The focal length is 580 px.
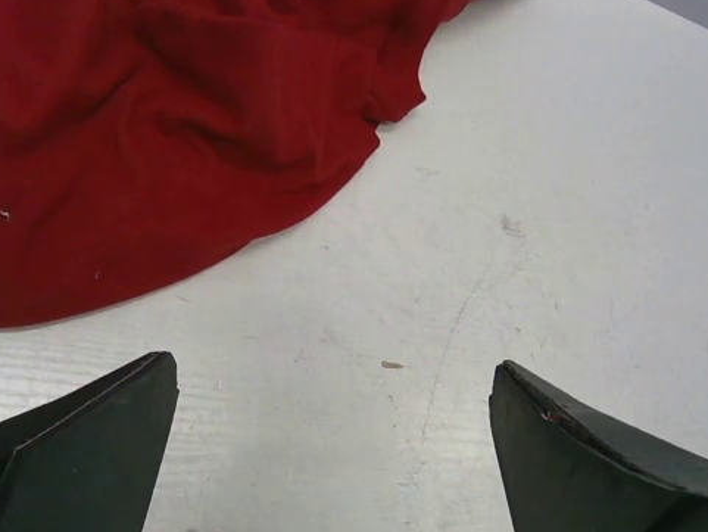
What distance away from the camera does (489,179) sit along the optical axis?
0.370 meters

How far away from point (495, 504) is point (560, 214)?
0.195 m

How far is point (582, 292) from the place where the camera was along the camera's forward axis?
373 mm

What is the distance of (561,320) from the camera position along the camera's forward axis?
0.357 meters

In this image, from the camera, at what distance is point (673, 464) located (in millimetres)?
80

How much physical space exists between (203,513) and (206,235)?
0.119 metres

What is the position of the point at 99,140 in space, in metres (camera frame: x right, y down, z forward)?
(-0.108, -0.053, 0.248)

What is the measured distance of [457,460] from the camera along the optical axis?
0.958ft

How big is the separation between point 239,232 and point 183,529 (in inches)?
5.12

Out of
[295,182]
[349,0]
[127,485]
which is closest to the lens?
[127,485]

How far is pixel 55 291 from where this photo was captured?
0.225 m

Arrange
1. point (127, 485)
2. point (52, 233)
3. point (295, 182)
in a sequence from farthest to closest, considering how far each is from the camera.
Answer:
point (295, 182), point (52, 233), point (127, 485)

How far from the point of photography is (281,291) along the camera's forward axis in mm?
281

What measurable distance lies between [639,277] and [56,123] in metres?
0.367

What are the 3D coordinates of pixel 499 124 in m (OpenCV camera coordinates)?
(0.097, -0.093, 0.391)

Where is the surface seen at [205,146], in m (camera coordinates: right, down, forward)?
(-0.069, -0.055, 0.270)

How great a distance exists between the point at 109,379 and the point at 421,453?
0.200 m

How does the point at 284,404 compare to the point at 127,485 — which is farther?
the point at 284,404

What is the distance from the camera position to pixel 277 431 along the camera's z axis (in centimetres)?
25.7

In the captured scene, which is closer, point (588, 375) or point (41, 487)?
point (41, 487)

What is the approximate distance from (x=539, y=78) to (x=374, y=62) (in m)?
0.155

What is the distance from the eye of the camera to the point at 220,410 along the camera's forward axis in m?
0.249

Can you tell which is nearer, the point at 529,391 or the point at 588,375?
the point at 529,391
